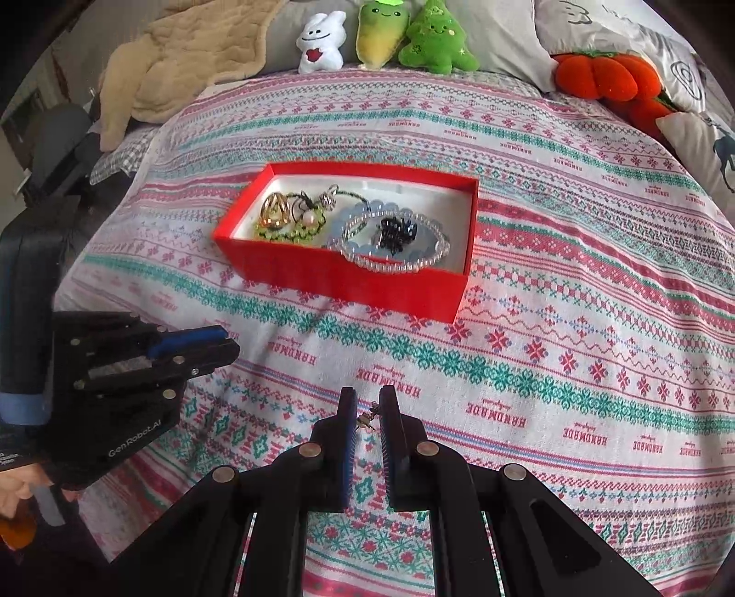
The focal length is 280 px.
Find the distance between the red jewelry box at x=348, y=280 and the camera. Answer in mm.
182 mm
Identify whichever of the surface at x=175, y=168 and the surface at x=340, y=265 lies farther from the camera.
The surface at x=175, y=168
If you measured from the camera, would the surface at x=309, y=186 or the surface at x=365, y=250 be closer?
The surface at x=365, y=250
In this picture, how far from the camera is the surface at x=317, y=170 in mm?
212 mm
